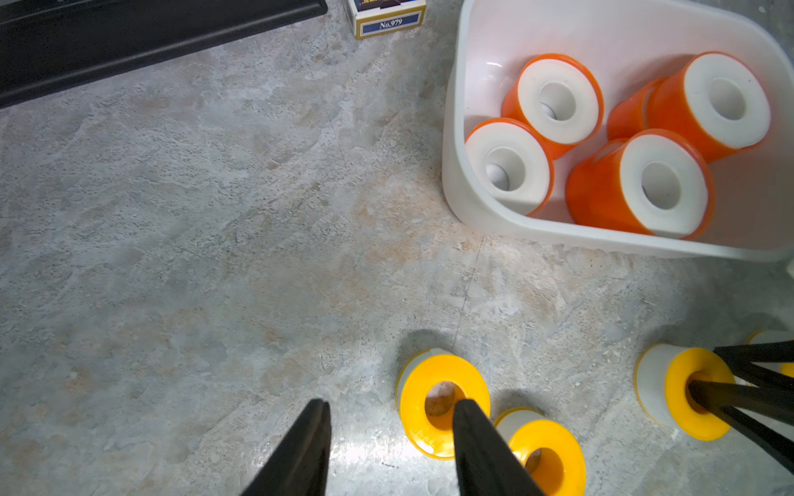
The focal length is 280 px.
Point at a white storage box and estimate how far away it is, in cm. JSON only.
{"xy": [635, 40], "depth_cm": 21.2}
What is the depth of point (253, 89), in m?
0.212
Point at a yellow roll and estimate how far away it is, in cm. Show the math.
Position in the image: (434, 367)
Edges: (408, 437), (469, 363)
Size in the image = √((469 − 408)² + (437 − 363)²) = 96 px
Actual size ≈ 5.9 cm
Distance = focal length × actual size / size in the image = 280 × 5.9 / 96 = 17.2 cm
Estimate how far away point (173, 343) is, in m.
0.182
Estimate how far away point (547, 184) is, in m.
0.205
